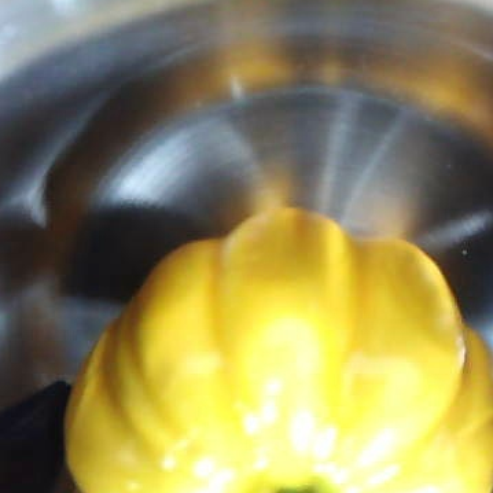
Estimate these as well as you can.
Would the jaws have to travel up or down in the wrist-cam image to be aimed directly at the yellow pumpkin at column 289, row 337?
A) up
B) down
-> A) up
